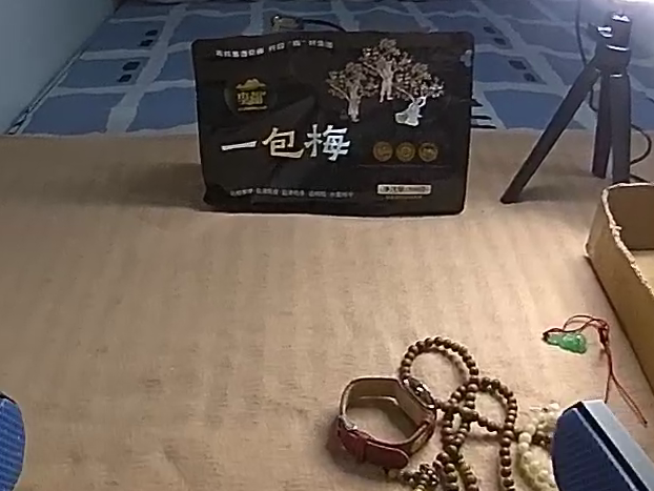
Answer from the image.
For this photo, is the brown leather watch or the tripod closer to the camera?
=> brown leather watch
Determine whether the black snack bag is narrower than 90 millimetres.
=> No.
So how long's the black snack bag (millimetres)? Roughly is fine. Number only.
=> 237
